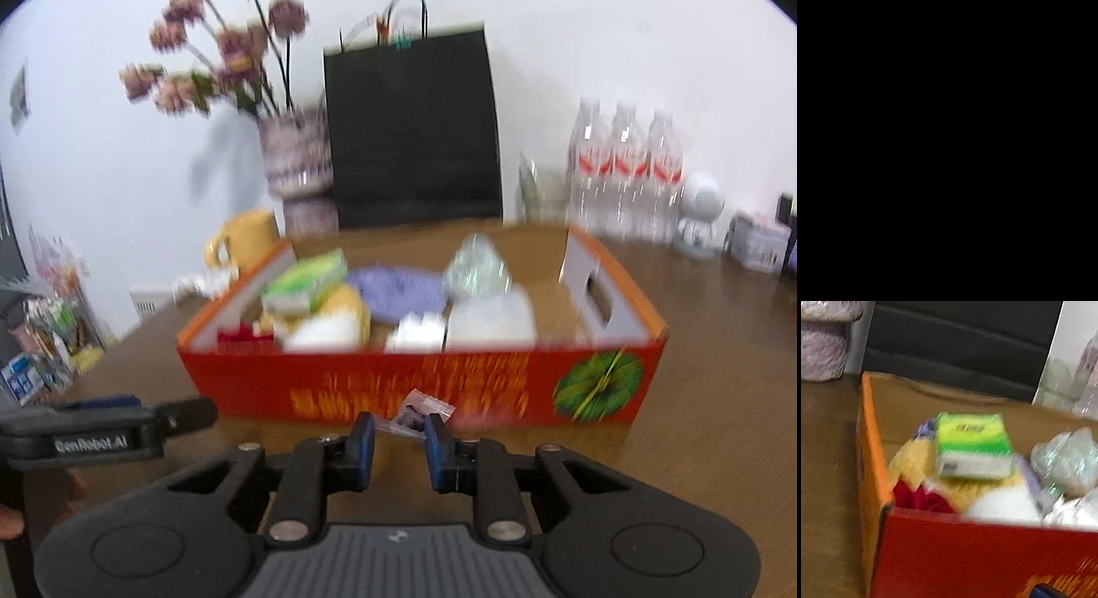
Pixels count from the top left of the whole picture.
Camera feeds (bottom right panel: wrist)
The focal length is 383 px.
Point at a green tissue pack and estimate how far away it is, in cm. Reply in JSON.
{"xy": [974, 446], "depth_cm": 24.2}
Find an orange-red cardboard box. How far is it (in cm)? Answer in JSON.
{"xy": [1013, 560], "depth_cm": 19.5}
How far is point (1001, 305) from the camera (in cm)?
47.3
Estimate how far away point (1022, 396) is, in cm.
53.5
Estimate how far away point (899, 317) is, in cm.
48.5
